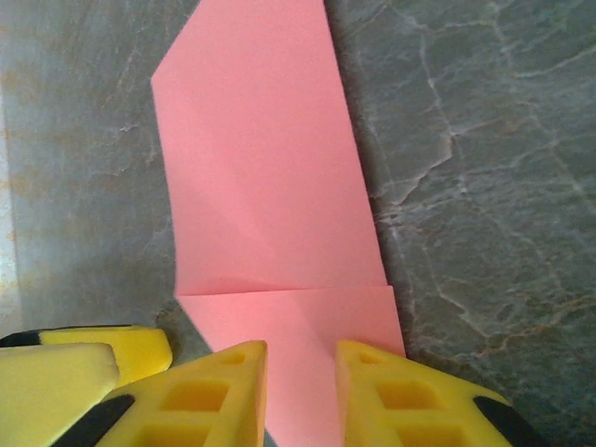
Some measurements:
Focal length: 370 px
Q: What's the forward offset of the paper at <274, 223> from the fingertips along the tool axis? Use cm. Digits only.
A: 3.3
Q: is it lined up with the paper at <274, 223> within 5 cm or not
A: Yes
